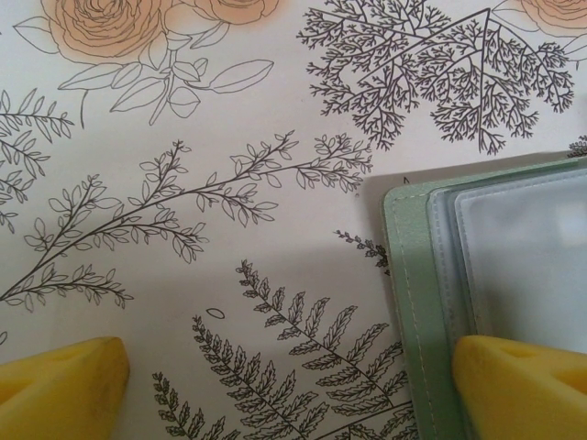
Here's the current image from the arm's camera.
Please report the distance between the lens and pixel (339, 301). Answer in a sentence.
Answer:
Pixel (339, 301) sits 10.0 cm from the camera.
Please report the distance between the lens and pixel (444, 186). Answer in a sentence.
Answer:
Pixel (444, 186) sits 9.8 cm from the camera.
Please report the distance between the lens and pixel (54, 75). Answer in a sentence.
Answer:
Pixel (54, 75) sits 10.7 cm from the camera.
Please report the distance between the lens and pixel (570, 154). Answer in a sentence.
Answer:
Pixel (570, 154) sits 10.7 cm from the camera.
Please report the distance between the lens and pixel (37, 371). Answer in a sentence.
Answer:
Pixel (37, 371) sits 7.2 cm from the camera.
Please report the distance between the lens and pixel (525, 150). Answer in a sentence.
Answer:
Pixel (525, 150) sits 10.7 cm from the camera.
